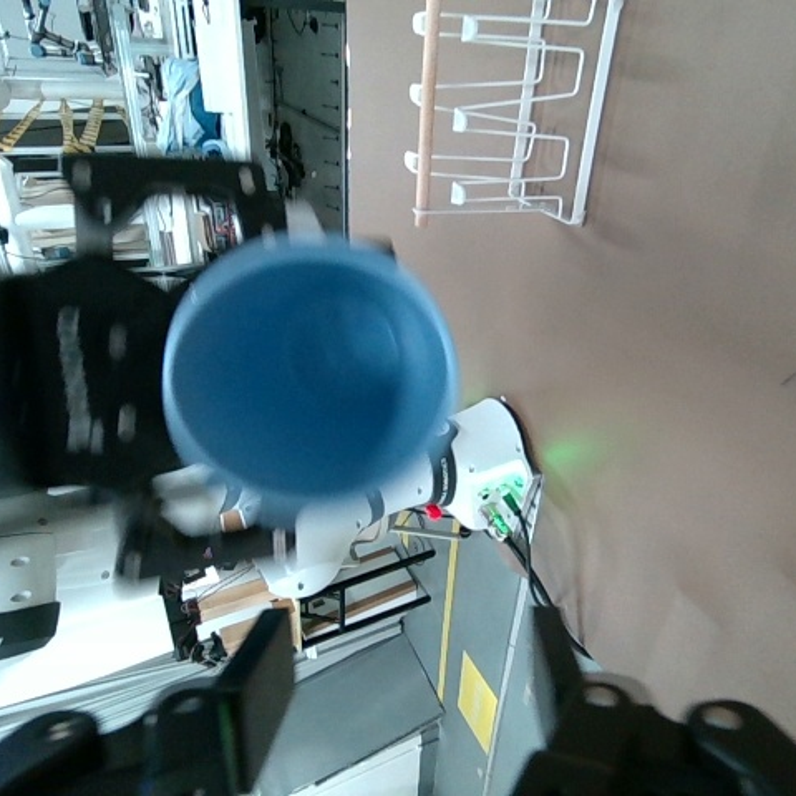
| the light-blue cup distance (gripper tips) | 7.9 cm |
